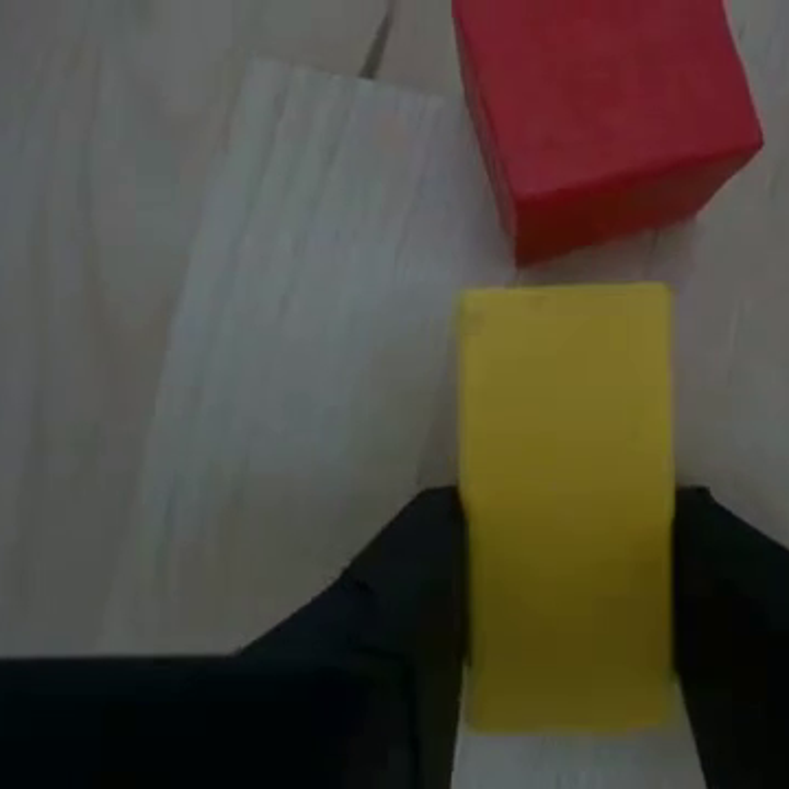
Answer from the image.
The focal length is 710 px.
[request] Sanity check: how long is the yellow block at (564, 395) really in cm? Roughly is fine. Leave out the unit.
[reply] 5
[request] Measure the yellow block at (564, 395) to the red block at (601, 110), straight line. Use cm. Roughly is fine. Leave out the unit.
[reply] 3
[request] Compared to 4.9 centimeters, is the yellow block at (564, 395) wider? Write 1 for yes and 0 for no.
[reply] 0
